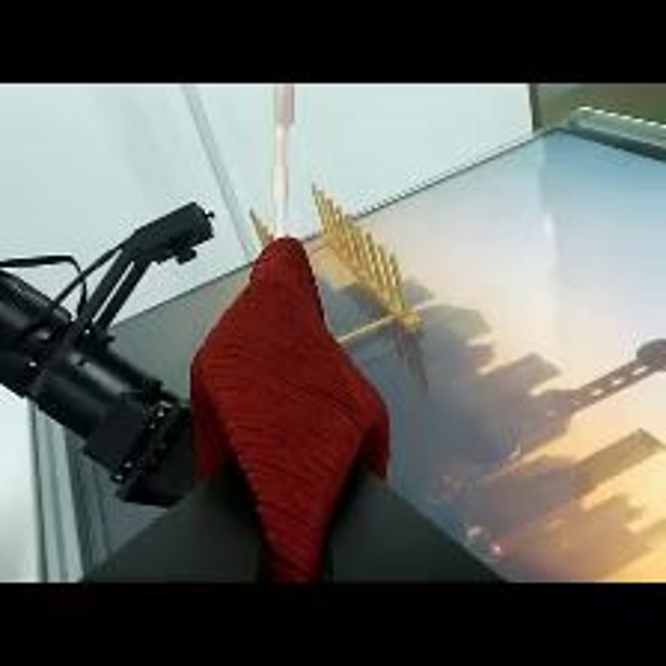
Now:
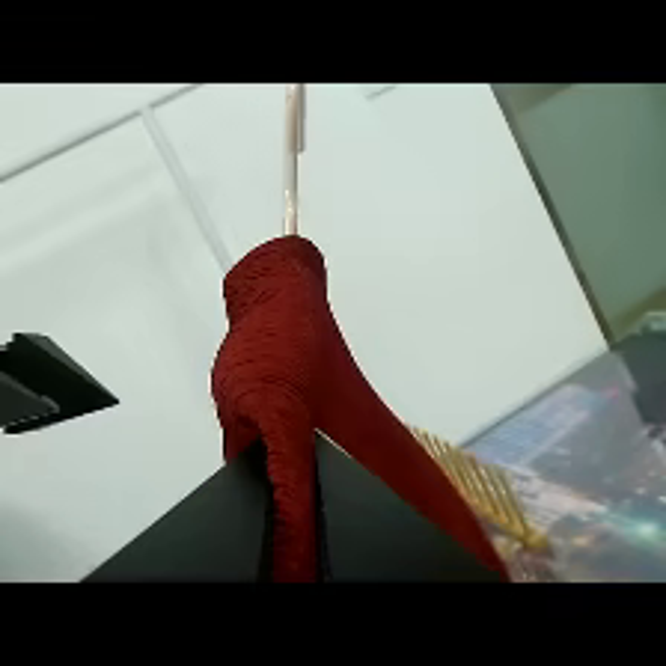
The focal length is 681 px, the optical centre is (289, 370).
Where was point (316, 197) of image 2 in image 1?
out of view
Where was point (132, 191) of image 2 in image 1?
out of view
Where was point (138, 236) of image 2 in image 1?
out of view
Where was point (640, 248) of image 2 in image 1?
out of view
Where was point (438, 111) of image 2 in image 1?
out of view
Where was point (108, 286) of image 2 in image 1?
out of view
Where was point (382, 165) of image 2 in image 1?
out of view
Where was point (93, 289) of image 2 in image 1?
out of view
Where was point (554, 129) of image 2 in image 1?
out of view
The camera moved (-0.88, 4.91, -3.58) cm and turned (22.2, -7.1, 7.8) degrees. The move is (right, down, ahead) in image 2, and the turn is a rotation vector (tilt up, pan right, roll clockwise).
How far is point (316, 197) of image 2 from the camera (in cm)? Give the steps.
Same point in image 1: out of view, so can't triangulate
Depth ≈ 129.0 cm
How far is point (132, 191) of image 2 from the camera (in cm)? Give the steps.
Same point in image 1: out of view, so can't triangulate
Depth ≈ 122.9 cm
